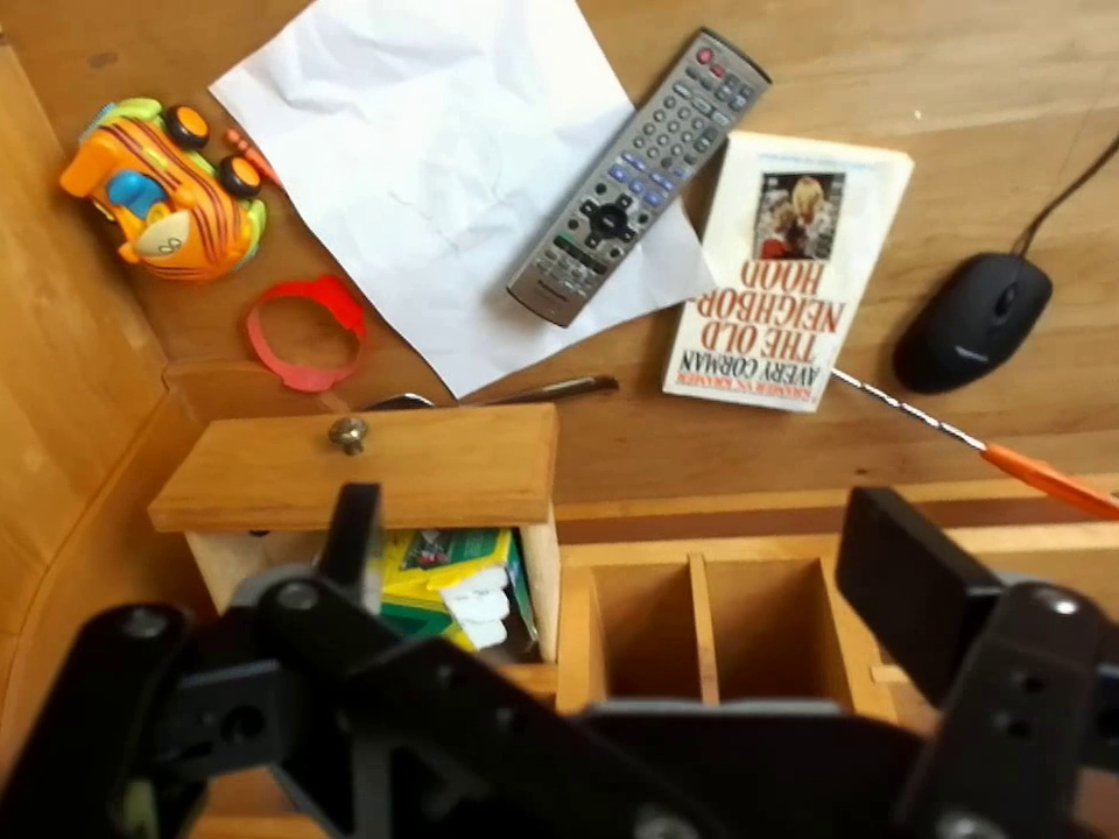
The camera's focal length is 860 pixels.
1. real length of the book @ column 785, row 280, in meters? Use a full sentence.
In real life, the book @ column 785, row 280 is about 0.181 m long.
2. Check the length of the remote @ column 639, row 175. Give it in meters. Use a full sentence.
In real life, the remote @ column 639, row 175 is about 0.192 m long.
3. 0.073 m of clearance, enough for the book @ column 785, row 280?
No.
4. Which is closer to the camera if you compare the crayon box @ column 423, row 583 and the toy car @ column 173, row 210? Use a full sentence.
Checking the crayon box @ column 423, row 583 against the toy car @ column 173, row 210, the one with less depth is the crayon box.
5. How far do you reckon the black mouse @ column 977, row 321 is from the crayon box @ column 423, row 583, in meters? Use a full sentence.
The vector from the black mouse @ column 977, row 321 to the crayon box @ column 423, row 583 has a length of 0.381 m.
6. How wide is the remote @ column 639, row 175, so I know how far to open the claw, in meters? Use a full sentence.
The width across the remote @ column 639, row 175 works out to 0.053 m.
